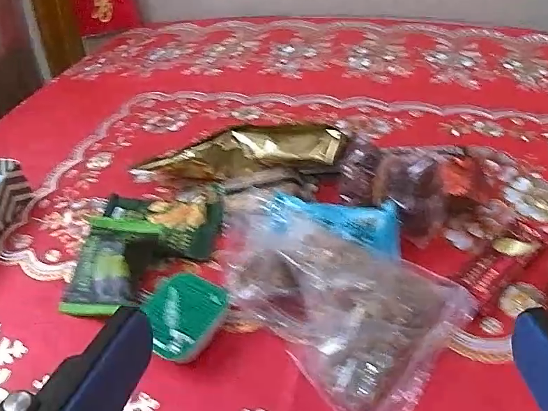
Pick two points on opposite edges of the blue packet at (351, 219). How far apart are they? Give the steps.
Actual size ≈ 8.0 cm
Endpoints: (271, 200), (400, 232)
Apparent size = √((400 − 271)² + (232 − 200)²) = 133 px
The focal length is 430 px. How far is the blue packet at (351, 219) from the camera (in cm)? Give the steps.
Depth = focal length × actual size / apparent size = 430 × 8.0 / 133 = 25.9 cm
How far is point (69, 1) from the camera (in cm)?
72.5
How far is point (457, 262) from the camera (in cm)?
26.2
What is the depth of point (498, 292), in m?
0.232
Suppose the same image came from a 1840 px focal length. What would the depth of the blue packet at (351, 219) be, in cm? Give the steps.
Depth = focal length × actual size / apparent size = 1840 × 8.0 / 133 = 110.7 cm
